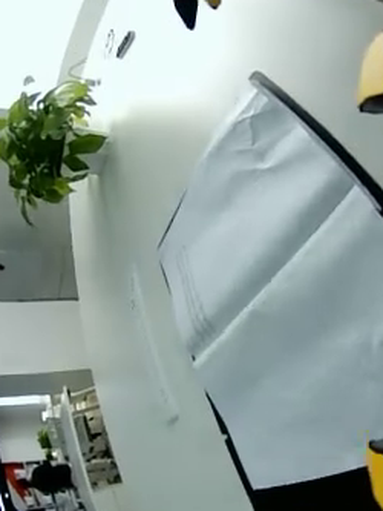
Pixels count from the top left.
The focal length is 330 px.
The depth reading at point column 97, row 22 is 1769 millimetres.
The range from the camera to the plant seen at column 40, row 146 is 739 millimetres.
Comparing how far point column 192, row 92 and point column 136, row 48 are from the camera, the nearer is point column 192, row 92.
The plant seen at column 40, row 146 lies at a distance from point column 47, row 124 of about 68 millimetres.
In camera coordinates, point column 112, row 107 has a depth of 878 millimetres.
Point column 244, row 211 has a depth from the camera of 321 millimetres.
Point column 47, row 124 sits 694 millimetres from the camera.
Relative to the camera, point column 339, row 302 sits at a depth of 224 millimetres.
